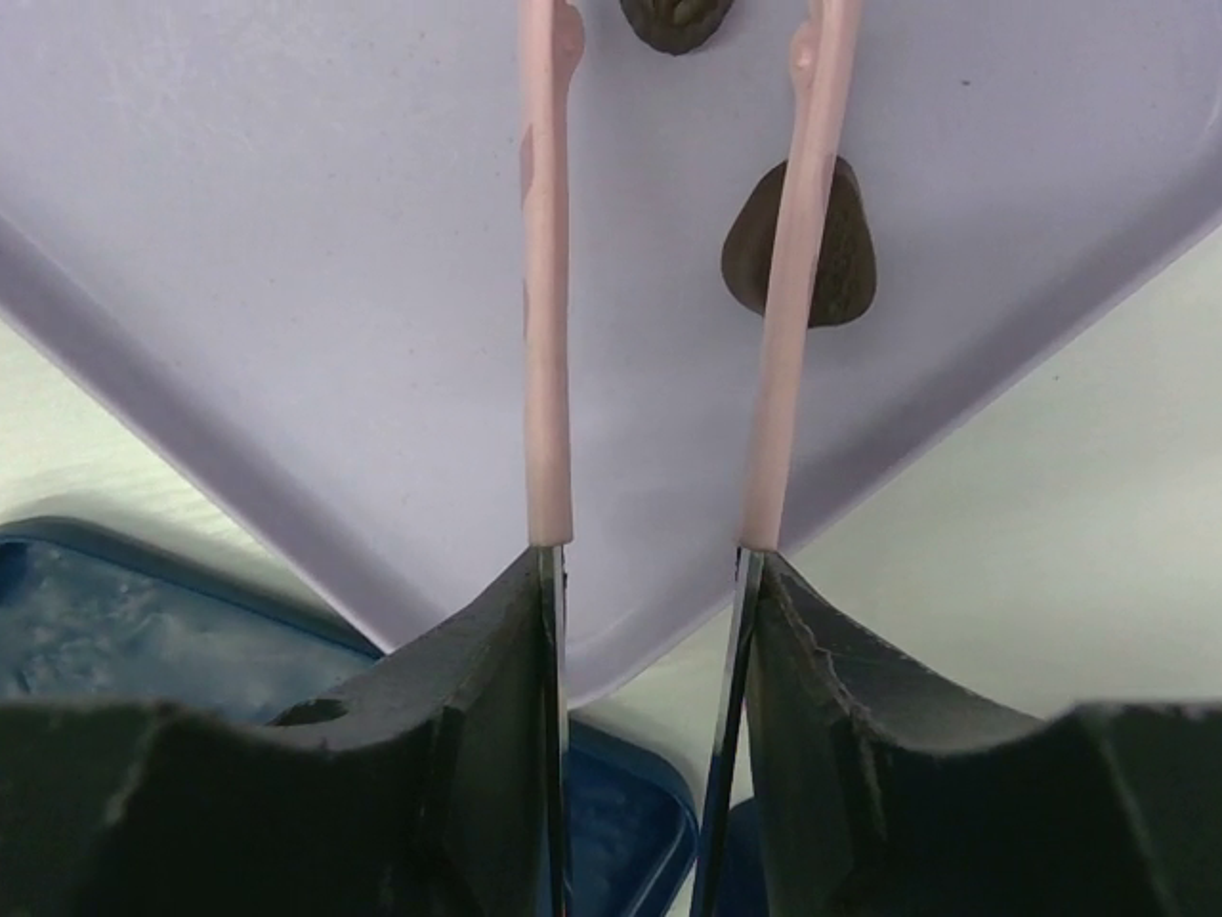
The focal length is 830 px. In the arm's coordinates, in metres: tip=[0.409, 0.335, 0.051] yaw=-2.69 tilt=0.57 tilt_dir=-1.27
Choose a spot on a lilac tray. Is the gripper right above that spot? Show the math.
Lilac tray: pixel (205, 176)
Going straight down, the gripper lands at: (635, 485)
Gap right in the image ≈ -0.083 m
Gap up in the image ≈ 0.066 m
Image right, in the arm's axes = (cos(yaw), sin(yaw)) = (cos(-2.69), sin(-2.69)) = (-0.900, -0.436)
Image up, in the arm's axes = (-sin(yaw), cos(yaw)) = (0.436, -0.900)
Move = gap right · image right + gap up · image up = -0.083 · (-0.900, -0.436) + 0.066 · (0.436, -0.900) = (0.103, -0.023) m
New position = tip + move = (0.409, 0.335) + (0.103, -0.023) = (0.512, 0.312) m
Distance to move = √(0.103² + (-0.023)²) = 0.106 m
Lined up (within 0.02 m)? 0.106 ≥ 0.02, so no
